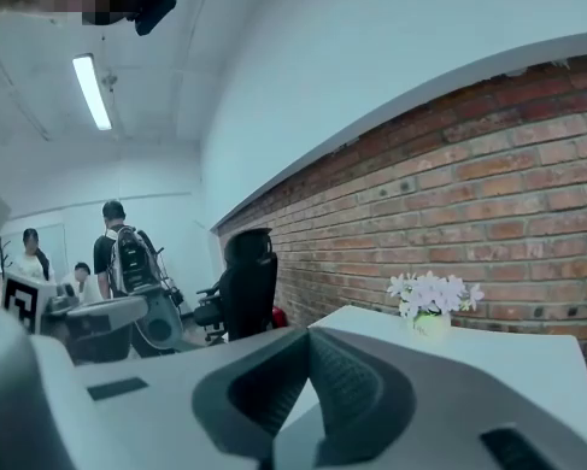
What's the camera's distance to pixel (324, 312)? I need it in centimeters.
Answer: That's 97.3 cm.
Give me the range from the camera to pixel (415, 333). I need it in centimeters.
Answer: Maybe 41.4 cm.
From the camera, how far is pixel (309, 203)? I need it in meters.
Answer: Approximately 0.975 m.
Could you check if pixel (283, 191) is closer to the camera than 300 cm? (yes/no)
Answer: yes
